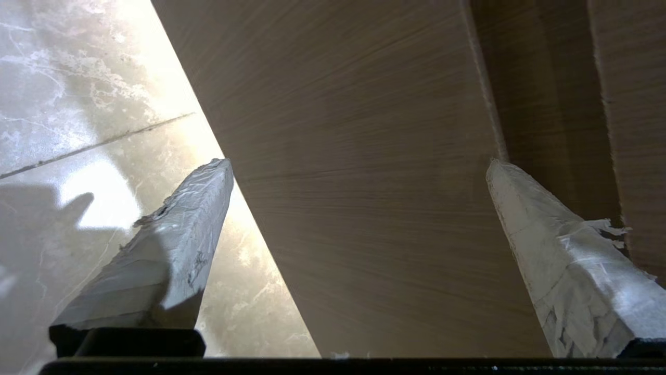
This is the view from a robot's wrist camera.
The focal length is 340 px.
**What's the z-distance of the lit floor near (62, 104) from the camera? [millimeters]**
415 mm.

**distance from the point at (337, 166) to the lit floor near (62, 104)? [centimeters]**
41.6 cm.

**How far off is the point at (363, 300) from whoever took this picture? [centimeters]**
23.3 cm.

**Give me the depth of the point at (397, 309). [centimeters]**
20.9 cm.

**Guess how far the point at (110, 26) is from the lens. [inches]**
17.7 in.

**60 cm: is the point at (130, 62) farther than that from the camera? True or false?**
False.

